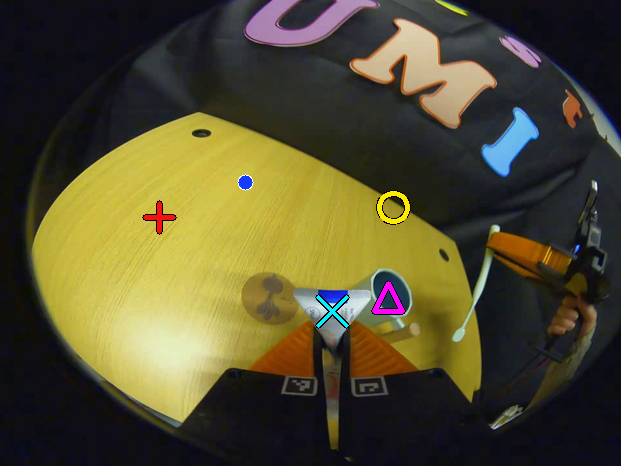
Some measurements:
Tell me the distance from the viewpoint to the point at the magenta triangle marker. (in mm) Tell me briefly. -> 257 mm or so.
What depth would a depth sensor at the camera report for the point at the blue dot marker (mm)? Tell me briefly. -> Somewhere near 395 mm.
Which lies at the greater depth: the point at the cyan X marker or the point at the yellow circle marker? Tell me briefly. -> The point at the yellow circle marker is further away.
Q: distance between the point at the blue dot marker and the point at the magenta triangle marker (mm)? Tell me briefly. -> I get 351 mm.
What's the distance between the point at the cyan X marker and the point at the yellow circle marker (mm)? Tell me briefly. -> Around 596 mm, point to point.
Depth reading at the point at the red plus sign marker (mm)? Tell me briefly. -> Approximately 261 mm.
